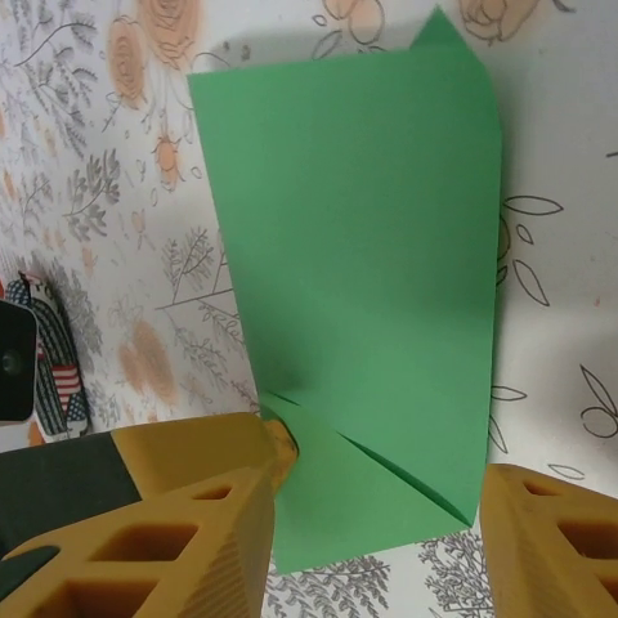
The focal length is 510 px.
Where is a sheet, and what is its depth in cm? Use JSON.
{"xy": [362, 232], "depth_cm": 11.6}
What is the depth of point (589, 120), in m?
0.081
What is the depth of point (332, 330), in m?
0.135
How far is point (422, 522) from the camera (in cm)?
13.9
